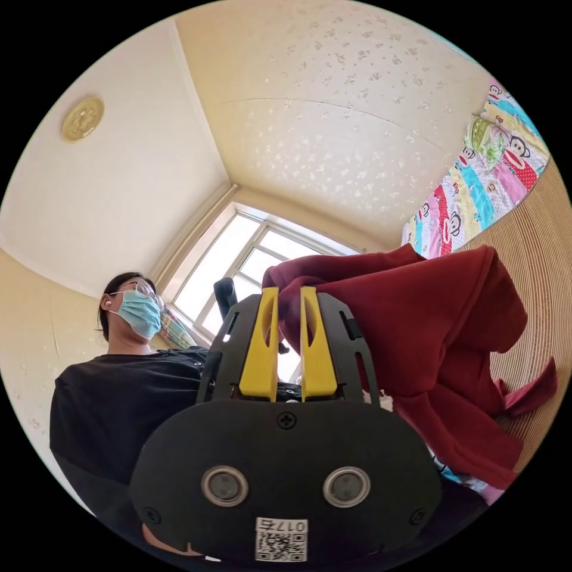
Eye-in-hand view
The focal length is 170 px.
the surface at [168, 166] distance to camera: 1.4 m
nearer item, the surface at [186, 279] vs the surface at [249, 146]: the surface at [249, 146]
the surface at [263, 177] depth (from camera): 2.0 m
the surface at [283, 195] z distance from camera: 2.1 m
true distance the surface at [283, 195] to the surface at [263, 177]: 0.4 m
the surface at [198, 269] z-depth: 2.3 m
